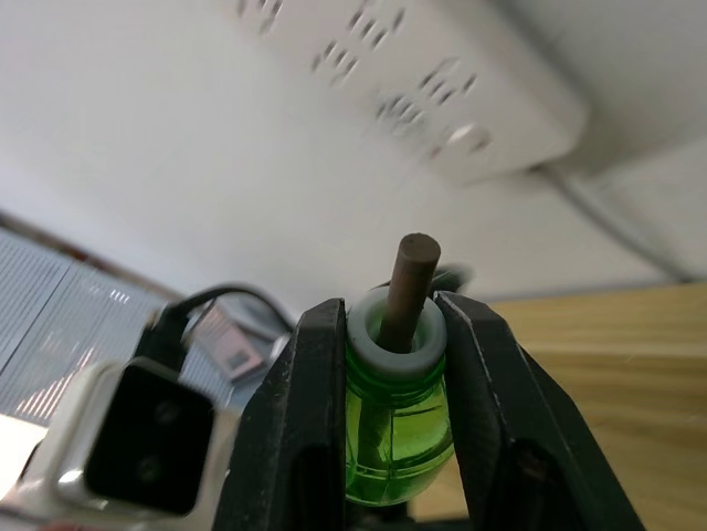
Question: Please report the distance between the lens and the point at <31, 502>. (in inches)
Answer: 4.7 in

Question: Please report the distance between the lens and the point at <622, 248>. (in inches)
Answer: 12.8 in

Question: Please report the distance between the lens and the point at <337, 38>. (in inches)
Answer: 7.9 in

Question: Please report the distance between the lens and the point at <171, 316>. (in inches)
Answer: 7.4 in

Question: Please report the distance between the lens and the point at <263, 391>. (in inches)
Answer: 2.7 in

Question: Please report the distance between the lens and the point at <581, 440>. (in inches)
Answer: 2.4 in

